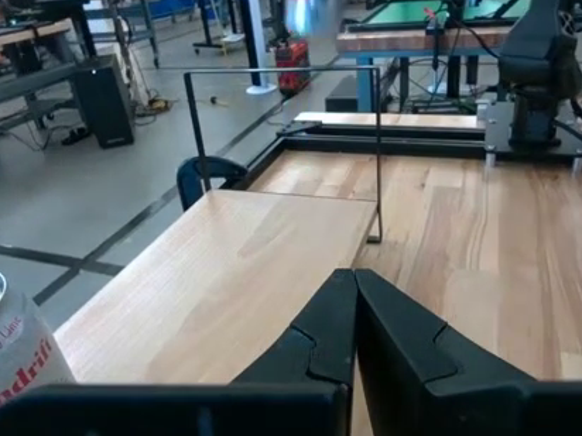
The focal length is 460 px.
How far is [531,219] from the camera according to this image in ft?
1.58

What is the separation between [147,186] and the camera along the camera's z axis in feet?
9.09

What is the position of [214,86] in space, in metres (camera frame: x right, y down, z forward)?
(-0.751, -1.293, 4.520)

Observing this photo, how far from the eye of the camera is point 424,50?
1.52 metres

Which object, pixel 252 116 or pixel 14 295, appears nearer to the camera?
pixel 14 295

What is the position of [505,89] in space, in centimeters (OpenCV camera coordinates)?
(28.5, -17.1, 59.0)

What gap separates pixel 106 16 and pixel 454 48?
3.86 m

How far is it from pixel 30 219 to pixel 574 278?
9.017ft

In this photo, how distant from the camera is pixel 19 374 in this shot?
0.18 m

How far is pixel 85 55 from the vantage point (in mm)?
3817

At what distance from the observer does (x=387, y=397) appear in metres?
0.08

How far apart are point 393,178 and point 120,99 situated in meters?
3.24

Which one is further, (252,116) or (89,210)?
(252,116)

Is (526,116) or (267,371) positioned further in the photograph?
(526,116)

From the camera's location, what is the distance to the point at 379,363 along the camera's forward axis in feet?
0.26

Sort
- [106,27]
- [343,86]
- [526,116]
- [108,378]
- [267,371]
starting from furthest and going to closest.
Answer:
1. [106,27]
2. [343,86]
3. [526,116]
4. [108,378]
5. [267,371]

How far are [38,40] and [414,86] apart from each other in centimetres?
279.7

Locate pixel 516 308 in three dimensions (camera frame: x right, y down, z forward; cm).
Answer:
(18.8, 7.5, 37.1)

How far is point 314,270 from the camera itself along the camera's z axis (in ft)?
1.24

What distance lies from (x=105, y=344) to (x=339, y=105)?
195.7 cm

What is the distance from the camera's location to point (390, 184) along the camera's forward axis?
58.9 cm

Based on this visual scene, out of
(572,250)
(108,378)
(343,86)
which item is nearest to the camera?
(108,378)

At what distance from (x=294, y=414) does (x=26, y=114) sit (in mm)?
4221
